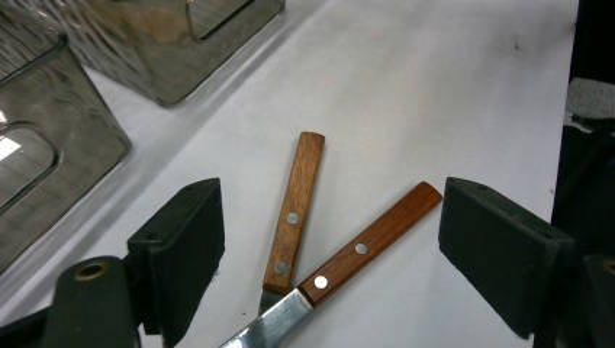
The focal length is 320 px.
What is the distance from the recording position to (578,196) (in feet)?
0.842

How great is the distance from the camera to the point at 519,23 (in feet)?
0.968

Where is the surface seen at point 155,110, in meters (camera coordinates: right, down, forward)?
(-0.101, -0.043, 0.210)

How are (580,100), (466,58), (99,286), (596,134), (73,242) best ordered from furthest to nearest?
1. (580,100)
2. (596,134)
3. (466,58)
4. (73,242)
5. (99,286)

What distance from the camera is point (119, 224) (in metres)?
0.168

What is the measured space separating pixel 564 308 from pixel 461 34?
0.915 ft

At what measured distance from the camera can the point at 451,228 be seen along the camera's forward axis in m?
0.094

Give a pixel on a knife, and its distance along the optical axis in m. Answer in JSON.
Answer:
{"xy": [348, 264], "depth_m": 0.155}

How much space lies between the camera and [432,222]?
18.2 cm

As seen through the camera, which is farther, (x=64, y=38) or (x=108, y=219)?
(x=108, y=219)

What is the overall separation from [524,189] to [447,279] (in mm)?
85

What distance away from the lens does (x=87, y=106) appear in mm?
150

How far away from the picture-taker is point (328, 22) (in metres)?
0.274

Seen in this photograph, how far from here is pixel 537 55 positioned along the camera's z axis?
27.2 centimetres

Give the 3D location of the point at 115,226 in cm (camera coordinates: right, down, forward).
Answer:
(-10.3, 2.8, 16.7)

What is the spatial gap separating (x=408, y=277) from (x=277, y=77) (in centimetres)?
16.3

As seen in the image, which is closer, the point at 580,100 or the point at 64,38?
the point at 64,38

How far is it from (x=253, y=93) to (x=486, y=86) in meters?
0.182
